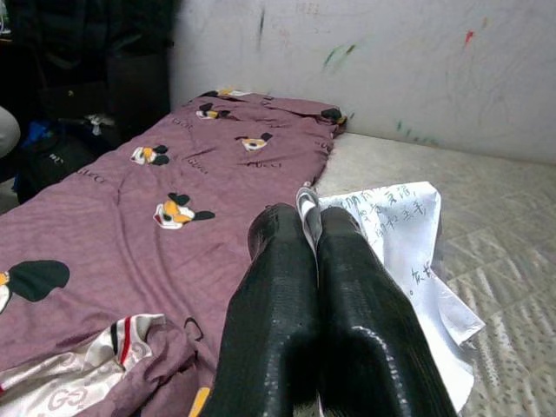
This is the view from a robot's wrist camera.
Relative to the camera, point (132, 14) sits at a depth of 107.7 cm.
Going straight from point (175, 372) to point (324, 256) covers 40.0 cm.
Comparing how far point (435, 319) and point (522, 302) are from the camera, the nearer is point (435, 319).
Of point (324, 256) and point (175, 372), the more remote from the camera is point (175, 372).
The distance from the camera to point (136, 322) is 43.2 cm.
The depth of point (251, 127) is 121.4 cm.
